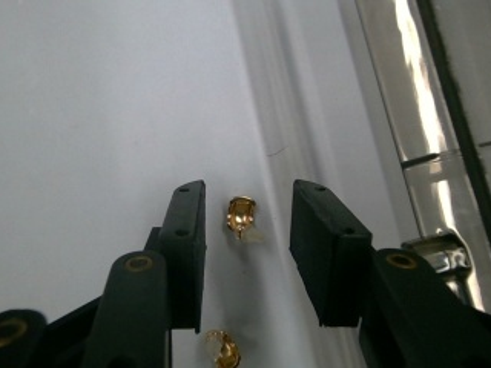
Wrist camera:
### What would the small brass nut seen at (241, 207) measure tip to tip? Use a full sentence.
The object referred to as the small brass nut seen at (241, 207) is roughly 0.014 m long.

